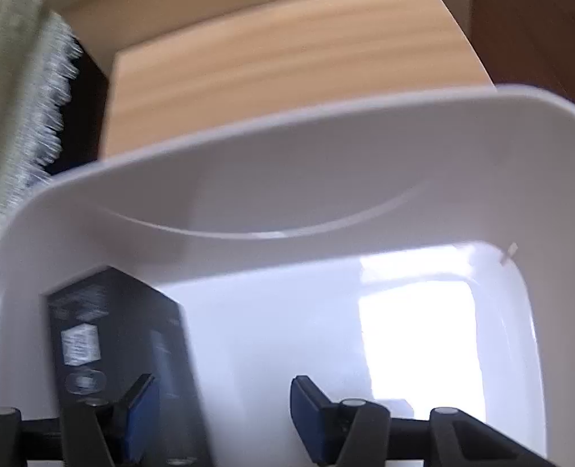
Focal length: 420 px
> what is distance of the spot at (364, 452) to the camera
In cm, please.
6.9 cm
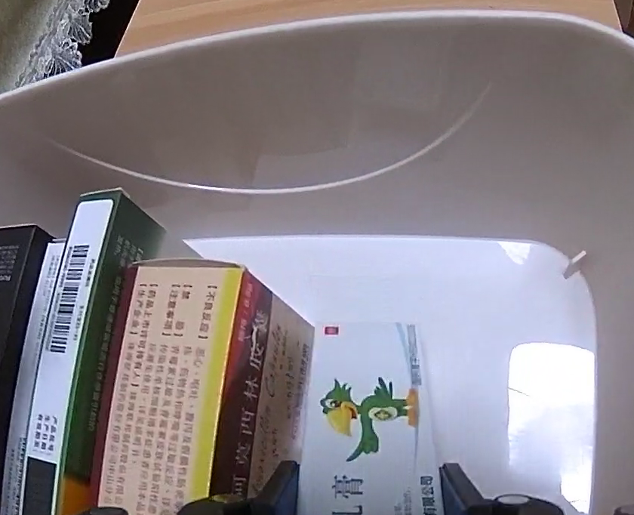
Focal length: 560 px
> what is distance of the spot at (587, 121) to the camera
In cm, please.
14.3 cm
